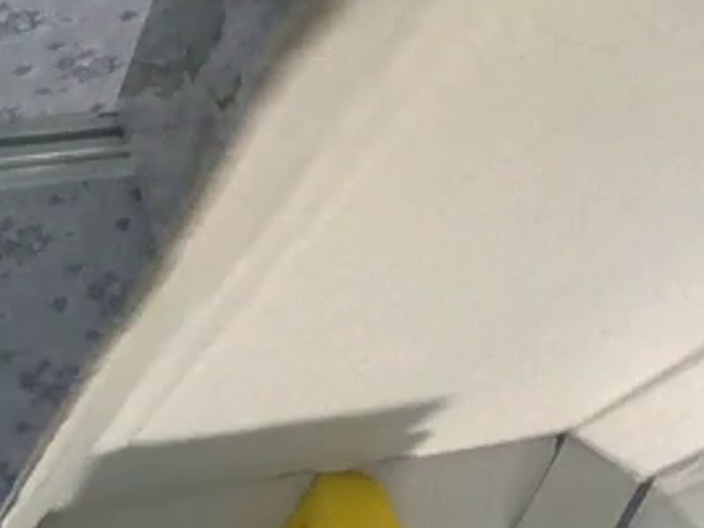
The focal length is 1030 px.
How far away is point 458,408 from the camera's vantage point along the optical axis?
211 millimetres

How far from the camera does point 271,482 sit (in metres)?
0.212

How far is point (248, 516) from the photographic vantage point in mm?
210

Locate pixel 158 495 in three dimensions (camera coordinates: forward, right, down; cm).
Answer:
(19.3, -3.6, 4.3)

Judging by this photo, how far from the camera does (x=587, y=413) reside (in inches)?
9.52

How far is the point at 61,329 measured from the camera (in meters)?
0.760

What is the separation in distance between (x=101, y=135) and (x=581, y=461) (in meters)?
0.638

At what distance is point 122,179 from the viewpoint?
2.728 ft

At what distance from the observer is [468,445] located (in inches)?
9.25

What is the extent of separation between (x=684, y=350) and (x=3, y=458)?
587 mm

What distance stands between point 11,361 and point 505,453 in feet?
1.860

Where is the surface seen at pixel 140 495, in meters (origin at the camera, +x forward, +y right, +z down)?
(0.190, -0.039, 0.043)

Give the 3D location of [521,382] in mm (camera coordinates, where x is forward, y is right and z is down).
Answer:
(208, 35, 24)

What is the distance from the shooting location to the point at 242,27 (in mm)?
588

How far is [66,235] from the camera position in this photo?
2.610ft
